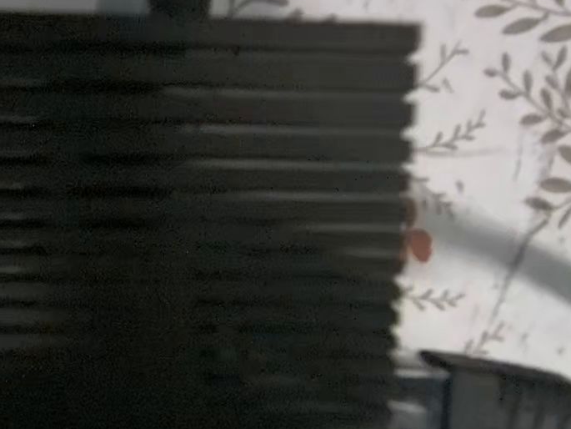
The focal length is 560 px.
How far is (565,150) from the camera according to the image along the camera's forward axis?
0.454 feet

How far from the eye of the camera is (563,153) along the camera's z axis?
0.138 metres

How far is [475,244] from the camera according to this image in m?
0.130

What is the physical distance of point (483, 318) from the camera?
0.431ft

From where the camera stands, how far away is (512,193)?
134 mm

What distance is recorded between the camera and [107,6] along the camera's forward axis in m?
0.099

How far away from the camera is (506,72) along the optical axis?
0.132 m

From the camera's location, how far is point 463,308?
0.425ft

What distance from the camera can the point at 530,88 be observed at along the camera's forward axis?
135mm
